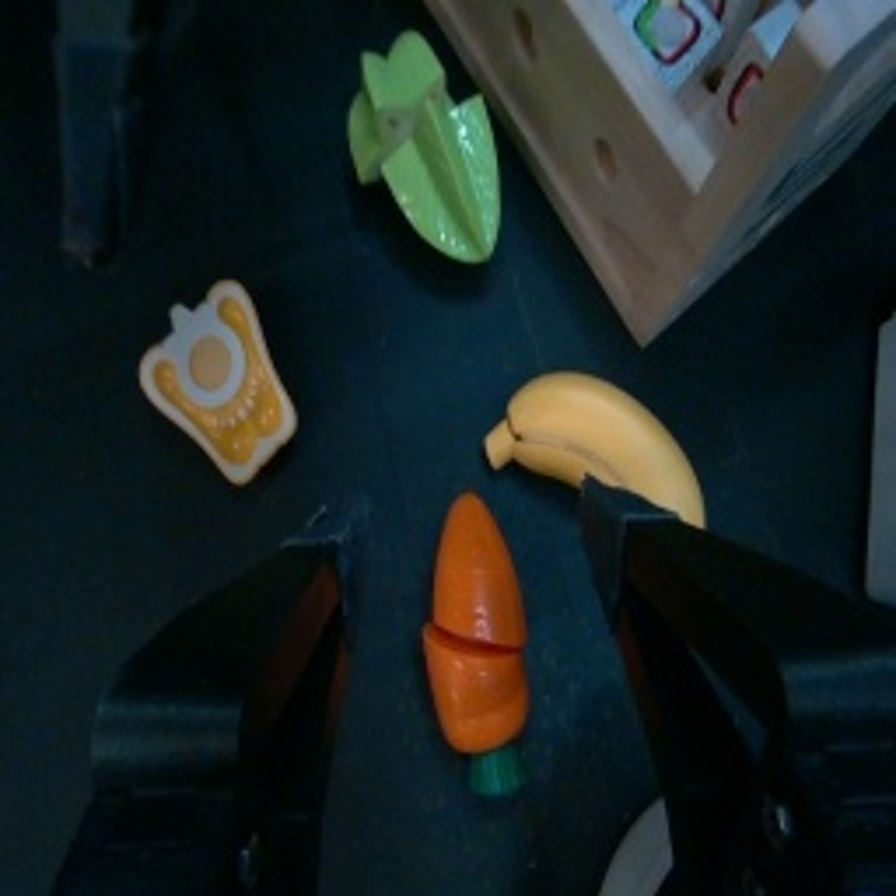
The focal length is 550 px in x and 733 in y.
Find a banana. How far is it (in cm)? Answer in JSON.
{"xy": [565, 425], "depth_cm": 20.3}
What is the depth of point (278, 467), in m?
0.22
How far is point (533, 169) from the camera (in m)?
0.24
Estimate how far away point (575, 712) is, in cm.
20.3
